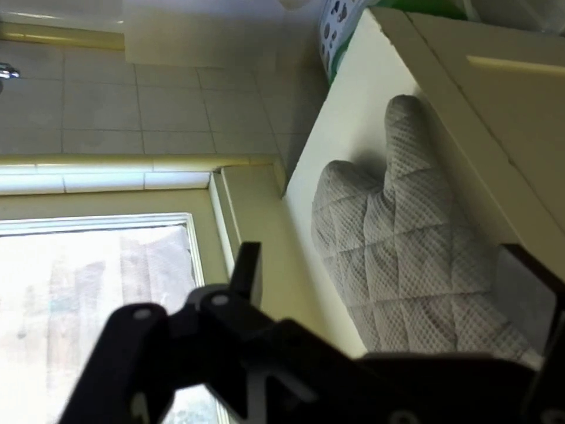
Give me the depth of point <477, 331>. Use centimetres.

Estimated at 24.4 cm.

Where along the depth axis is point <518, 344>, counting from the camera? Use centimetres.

That's 22.1 cm.

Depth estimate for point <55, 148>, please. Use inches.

24.0 in.

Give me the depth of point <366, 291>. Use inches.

Approximately 14.2 in.

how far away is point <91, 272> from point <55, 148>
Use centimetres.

That's roughly 18.0 cm.

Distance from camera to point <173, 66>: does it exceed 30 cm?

yes

